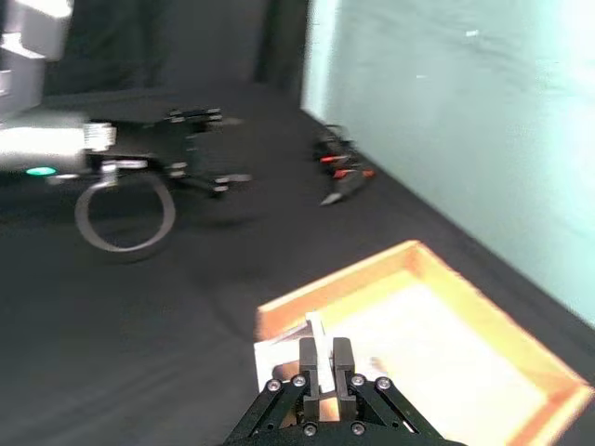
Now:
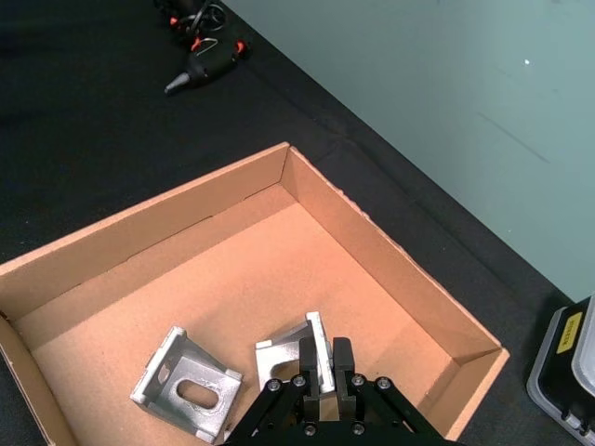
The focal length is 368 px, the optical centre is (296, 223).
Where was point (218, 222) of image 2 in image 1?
[370, 290]
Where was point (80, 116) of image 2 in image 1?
[277, 220]
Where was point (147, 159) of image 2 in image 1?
[320, 248]
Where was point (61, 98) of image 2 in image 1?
[265, 209]
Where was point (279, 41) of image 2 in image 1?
[374, 159]
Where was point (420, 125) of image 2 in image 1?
[501, 228]
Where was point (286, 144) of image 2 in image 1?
[414, 240]
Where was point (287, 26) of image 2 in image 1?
[382, 148]
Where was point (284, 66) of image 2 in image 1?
[397, 187]
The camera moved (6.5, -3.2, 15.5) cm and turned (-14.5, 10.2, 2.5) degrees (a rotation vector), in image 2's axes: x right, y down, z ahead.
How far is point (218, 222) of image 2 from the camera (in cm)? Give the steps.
In image 1: (370, 290)
Lens distortion: small
Without the rotation = (370, 290) rotated by (14.5, -10.2, -2.5) degrees = (303, 194)
Disparity in x = 303 - 218 = 85 px
Pixels from centre = 303 - 296 = 7 px
Depth = (focal length * move right - pixels from centre * move ahead) / disparity = (368 * 6.5 - 7 * 15.5) / 85 = (2392 - 108.5) / 85 = 2283.5 / 85 = 26.9 cm
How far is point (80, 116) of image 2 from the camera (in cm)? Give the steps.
In image 1: (277, 220)
Lens distortion: small
Without the rotation = (277, 220) rotated by (14.5, -10.2, -2.5) degrees = (206, 125)
Disparity in x = 206 - 80 = 126 px
Pixels from centre = 206 - 296 = -90 px
Depth = (focal length * move right - pixels from centre * move ahead) / disparity = (368 * 6.5 - (-90) * 15.5) / 126 = (2392 - (-1395)) / 126 = 3787 / 126 = 30.1 cm
